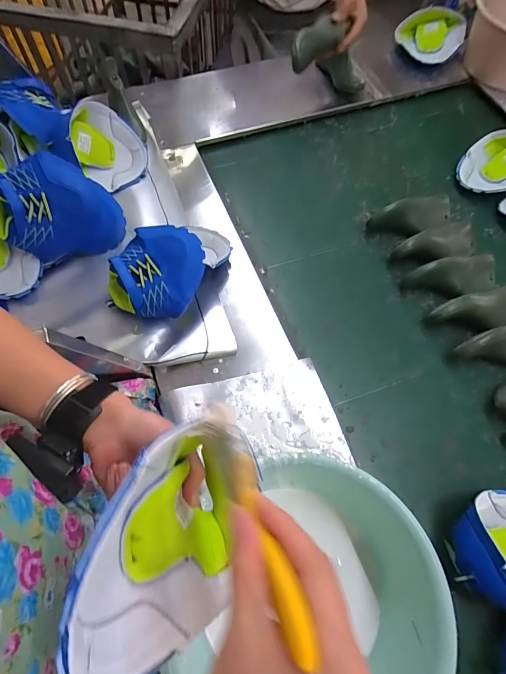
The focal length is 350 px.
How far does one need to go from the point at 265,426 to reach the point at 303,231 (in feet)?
1.447

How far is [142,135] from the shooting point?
2.596 feet

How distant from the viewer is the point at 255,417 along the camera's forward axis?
563mm

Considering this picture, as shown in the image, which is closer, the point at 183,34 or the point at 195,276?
the point at 195,276

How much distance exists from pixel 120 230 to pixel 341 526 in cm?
64.3

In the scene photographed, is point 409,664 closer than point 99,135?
Yes

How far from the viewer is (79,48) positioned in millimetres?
1286

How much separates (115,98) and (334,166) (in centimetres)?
52.2

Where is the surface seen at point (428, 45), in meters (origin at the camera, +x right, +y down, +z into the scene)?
(0.482, -0.800, 1.053)

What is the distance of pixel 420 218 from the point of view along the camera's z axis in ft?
2.504

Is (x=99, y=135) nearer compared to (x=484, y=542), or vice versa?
(x=484, y=542)

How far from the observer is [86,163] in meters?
0.727

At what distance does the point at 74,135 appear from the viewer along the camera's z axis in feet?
2.276

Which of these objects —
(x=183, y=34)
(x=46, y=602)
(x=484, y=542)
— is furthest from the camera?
(x=183, y=34)

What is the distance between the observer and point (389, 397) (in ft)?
2.045

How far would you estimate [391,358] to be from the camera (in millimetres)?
652

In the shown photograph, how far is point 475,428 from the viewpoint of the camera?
2.012 feet

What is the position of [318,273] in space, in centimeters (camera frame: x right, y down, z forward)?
(12.9, -12.3, 71.9)

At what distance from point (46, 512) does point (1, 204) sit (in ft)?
1.752

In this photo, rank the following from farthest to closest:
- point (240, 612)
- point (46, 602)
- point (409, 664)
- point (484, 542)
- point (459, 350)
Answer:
1. point (459, 350)
2. point (484, 542)
3. point (409, 664)
4. point (46, 602)
5. point (240, 612)

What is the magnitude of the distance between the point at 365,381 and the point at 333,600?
1.643ft

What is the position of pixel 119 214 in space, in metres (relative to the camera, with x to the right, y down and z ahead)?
(-0.259, -0.232, 0.680)

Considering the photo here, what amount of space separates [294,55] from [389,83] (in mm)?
447
